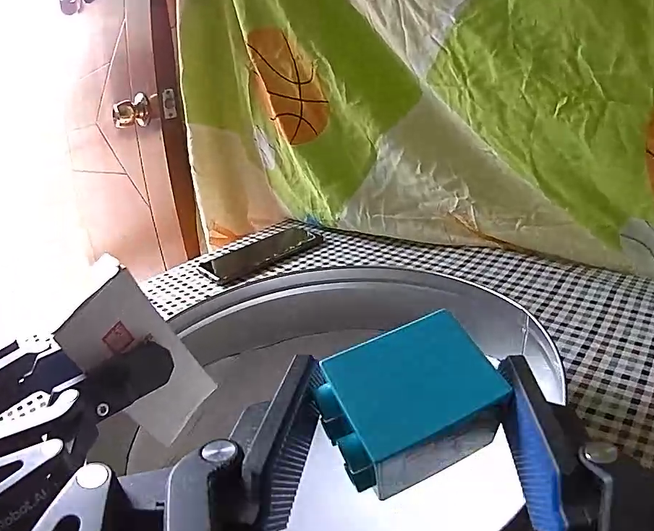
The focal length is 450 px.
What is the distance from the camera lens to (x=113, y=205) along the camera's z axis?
1.021 m

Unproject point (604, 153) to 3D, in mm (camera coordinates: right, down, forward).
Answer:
(252, -105, 342)

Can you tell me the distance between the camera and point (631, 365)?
275 mm

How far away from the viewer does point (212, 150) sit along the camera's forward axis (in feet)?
2.303

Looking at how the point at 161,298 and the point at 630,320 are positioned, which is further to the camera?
the point at 161,298

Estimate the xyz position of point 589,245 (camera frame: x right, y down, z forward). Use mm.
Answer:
(274, -20, 410)

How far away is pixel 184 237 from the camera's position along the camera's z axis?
2.708ft

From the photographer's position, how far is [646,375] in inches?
10.29

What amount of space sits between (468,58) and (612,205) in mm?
208

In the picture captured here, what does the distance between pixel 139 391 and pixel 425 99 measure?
1.393 ft

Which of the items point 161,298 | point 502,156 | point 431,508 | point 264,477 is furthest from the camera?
point 161,298

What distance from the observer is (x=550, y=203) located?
41.7 cm

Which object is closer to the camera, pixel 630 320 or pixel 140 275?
pixel 630 320

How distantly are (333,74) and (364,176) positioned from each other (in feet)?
0.448

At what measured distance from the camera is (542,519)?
0.211 feet

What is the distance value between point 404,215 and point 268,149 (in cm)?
22.9

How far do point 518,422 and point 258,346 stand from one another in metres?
0.291

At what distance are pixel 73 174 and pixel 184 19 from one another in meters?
0.798

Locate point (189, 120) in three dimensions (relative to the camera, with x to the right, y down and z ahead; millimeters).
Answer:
(-233, -232, 680)

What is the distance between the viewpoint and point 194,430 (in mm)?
281

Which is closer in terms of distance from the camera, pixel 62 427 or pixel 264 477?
pixel 264 477

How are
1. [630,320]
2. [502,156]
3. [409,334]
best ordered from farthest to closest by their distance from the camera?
[502,156] → [630,320] → [409,334]

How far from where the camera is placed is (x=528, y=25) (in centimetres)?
33.8
